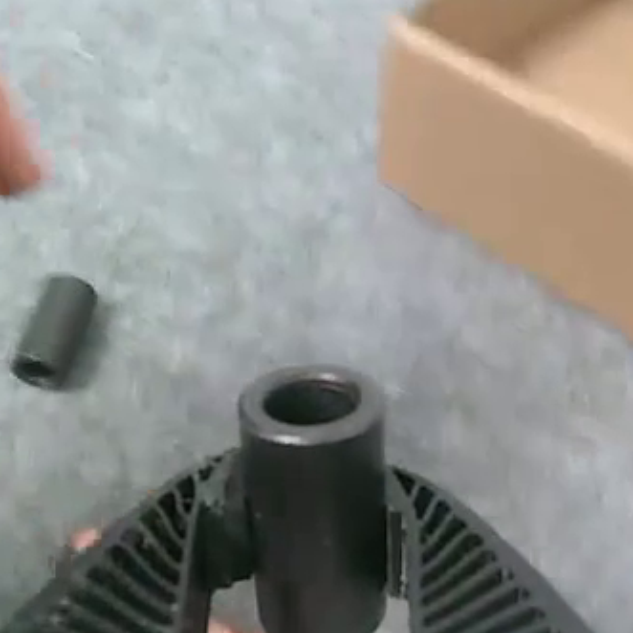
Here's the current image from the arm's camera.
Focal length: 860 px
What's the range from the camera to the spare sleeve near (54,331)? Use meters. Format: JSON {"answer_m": 0.266}
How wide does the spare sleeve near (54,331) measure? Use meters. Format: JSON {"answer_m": 0.018}
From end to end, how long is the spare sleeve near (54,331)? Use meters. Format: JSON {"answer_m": 0.037}
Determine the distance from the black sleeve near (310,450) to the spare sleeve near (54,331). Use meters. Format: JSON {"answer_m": 0.179}
